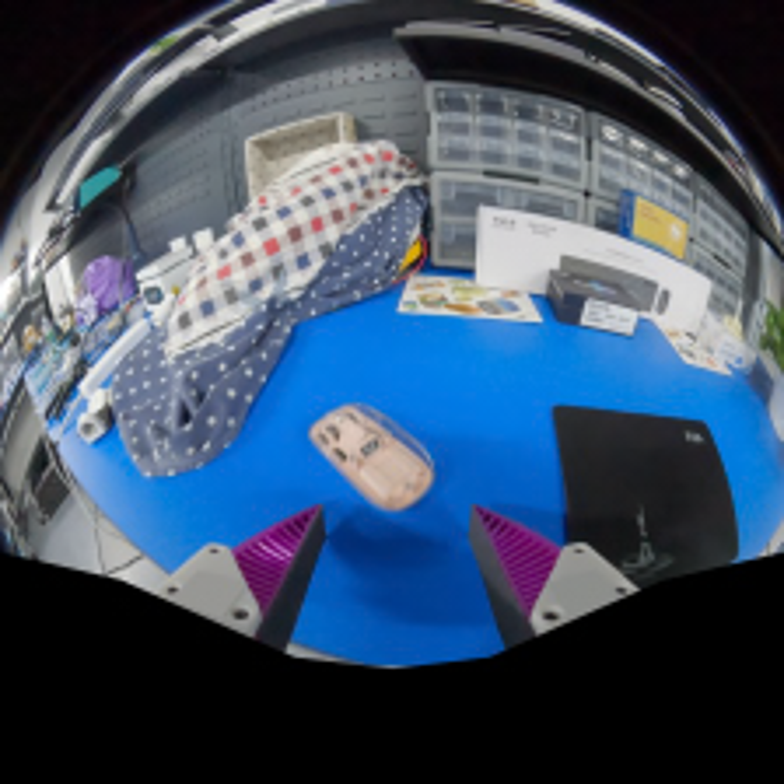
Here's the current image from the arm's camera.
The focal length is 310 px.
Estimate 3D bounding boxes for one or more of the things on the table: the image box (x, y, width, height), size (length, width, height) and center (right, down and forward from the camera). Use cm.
- beige computer mouse: [308, 406, 126, 105]; [10.6, 6.5, 2.2]; [-1.3, 4.4, 23.8] cm

